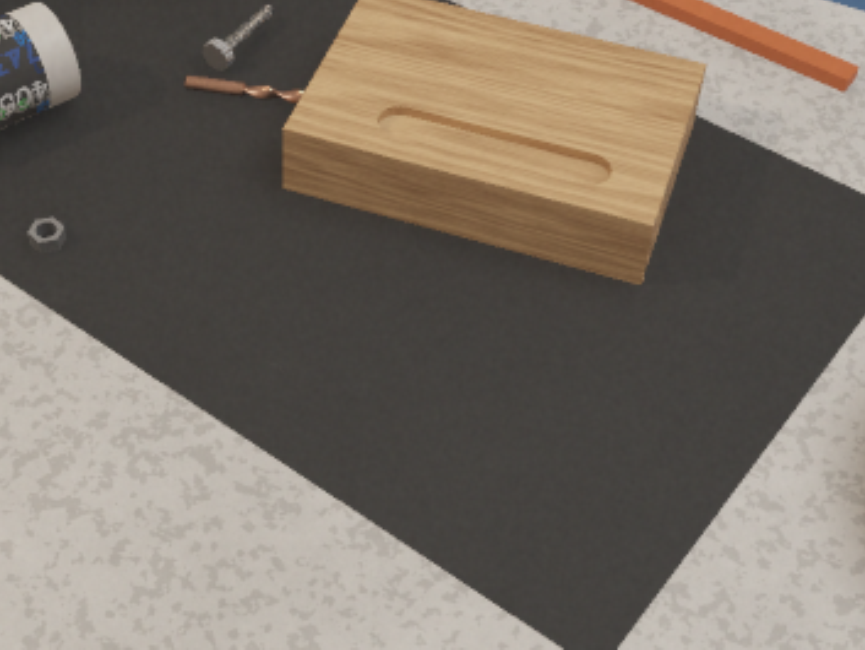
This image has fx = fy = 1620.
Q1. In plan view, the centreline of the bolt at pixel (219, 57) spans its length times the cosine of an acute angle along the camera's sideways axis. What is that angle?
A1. ~59°.

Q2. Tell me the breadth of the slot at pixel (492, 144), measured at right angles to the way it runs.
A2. ~2 centimeters.

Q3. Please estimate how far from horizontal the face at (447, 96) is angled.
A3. ~0°.

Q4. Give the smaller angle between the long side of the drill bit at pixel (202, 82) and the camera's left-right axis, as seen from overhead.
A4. ~8°.

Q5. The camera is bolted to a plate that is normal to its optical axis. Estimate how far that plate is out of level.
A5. ~41°.

